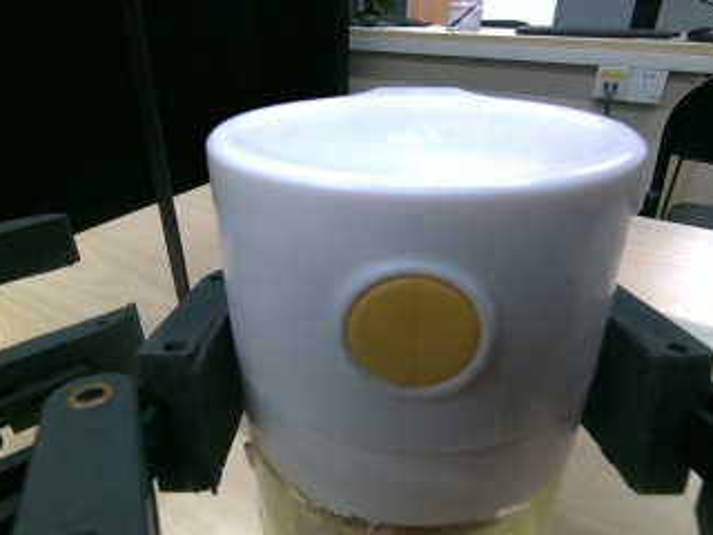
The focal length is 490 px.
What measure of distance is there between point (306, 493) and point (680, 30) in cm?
203.1

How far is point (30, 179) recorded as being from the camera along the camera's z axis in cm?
115.1

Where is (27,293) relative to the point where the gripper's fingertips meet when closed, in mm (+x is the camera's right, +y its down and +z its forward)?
(-246, 12, 236)

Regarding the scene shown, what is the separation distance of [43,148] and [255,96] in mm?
605

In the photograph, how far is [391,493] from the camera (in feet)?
0.23

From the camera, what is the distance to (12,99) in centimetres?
107.3

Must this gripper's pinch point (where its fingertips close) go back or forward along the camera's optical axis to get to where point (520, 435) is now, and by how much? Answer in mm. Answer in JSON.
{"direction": "back", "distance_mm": 46}

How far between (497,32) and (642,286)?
4.711ft

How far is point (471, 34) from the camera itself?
56.65 inches

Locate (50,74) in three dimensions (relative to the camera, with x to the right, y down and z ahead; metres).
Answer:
(-0.715, -0.450, 1.122)

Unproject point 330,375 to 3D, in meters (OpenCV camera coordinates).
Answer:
(-0.003, 0.014, 0.062)

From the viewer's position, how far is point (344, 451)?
0.07 metres

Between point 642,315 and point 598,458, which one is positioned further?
point 598,458

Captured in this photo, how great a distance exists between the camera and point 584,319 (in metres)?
0.06

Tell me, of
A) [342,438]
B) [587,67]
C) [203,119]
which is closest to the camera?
[342,438]

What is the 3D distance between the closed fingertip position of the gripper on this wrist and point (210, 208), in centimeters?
41.7

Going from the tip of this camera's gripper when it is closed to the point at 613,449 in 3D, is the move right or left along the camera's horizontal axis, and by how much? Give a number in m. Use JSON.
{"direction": "right", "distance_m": 0.032}

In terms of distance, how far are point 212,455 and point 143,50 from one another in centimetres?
24.0

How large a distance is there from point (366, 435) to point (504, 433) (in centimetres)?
1.9

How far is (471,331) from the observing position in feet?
0.18

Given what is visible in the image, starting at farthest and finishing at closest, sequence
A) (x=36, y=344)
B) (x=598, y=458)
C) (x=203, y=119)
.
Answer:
(x=203, y=119), (x=598, y=458), (x=36, y=344)

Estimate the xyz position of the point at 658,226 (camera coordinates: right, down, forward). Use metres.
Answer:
(0.290, -0.040, 0.459)

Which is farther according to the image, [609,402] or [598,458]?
[598,458]

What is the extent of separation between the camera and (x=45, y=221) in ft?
0.67

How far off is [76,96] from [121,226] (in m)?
0.95

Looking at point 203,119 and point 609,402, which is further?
point 203,119

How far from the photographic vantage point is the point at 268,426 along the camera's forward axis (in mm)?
74
